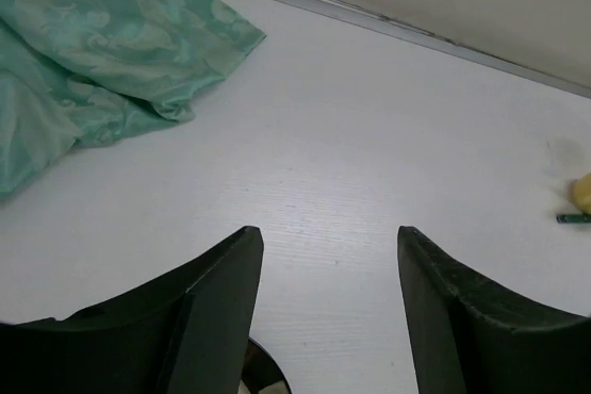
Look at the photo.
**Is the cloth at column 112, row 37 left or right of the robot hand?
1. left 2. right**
1.

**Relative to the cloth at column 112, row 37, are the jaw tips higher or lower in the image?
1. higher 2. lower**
2.

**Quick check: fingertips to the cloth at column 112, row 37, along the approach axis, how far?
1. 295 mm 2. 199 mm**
1.

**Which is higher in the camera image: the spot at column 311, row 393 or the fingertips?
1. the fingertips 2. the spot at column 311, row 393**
1.

